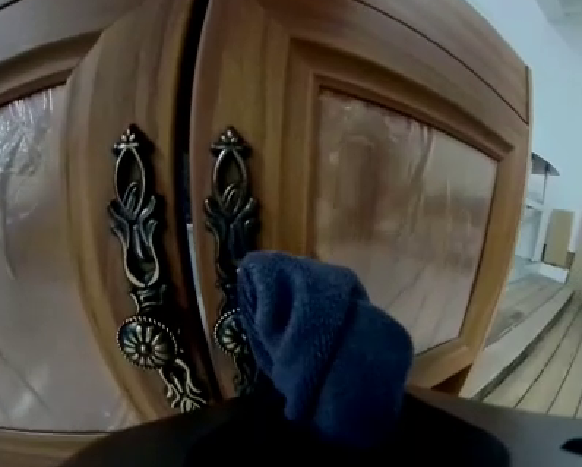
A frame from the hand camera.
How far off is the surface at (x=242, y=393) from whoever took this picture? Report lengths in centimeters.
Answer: Depth: 10.1 centimeters.
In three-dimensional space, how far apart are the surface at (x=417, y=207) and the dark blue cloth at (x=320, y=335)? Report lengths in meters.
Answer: About 0.102 meters.
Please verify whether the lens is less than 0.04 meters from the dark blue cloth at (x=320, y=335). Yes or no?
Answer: No
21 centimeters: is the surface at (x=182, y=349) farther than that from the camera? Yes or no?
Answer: No
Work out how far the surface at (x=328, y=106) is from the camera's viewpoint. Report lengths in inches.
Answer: Estimated at 3.8 inches.
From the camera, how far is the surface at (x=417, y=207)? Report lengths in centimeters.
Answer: About 12.3 centimeters from the camera.
